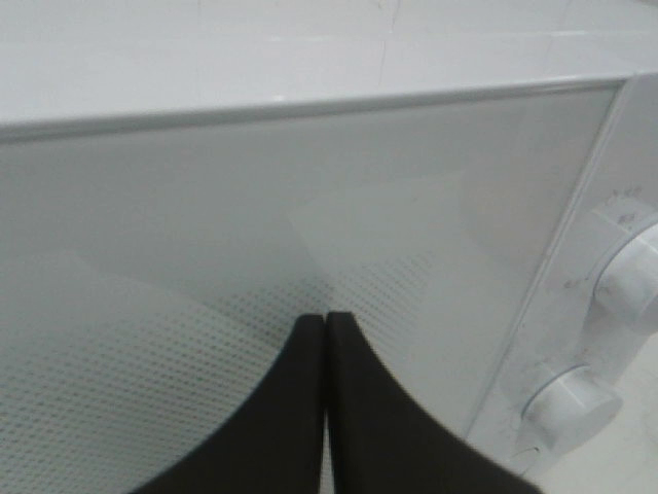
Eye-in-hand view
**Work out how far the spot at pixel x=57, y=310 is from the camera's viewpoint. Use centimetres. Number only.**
9.6

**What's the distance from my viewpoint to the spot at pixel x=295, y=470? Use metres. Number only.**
0.062

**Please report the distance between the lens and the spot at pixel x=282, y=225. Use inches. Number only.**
4.3

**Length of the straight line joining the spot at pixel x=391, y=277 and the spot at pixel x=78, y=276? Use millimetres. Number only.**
74

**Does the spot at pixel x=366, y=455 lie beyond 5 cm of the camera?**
Yes.

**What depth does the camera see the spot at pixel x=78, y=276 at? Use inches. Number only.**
3.7

